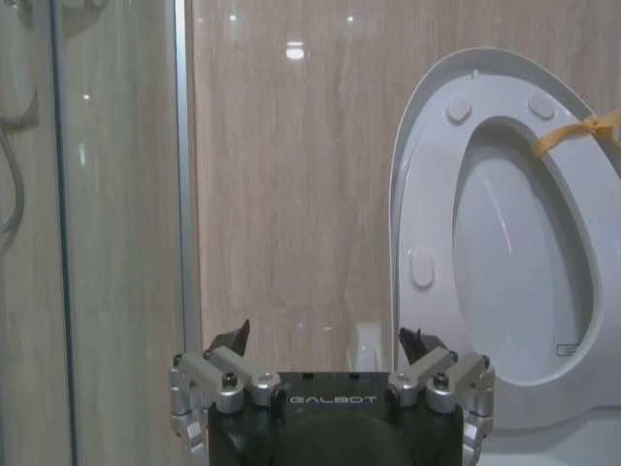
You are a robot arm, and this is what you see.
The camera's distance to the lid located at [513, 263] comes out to 20.4 inches.
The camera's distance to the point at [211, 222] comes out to 30.7 inches.
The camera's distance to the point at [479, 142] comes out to 20.6 inches.
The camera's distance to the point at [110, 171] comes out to 30.3 inches.
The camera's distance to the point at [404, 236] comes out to 18.0 inches.
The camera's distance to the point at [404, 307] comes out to 17.0 inches.
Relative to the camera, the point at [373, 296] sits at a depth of 30.8 inches.
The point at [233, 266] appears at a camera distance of 30.6 inches.
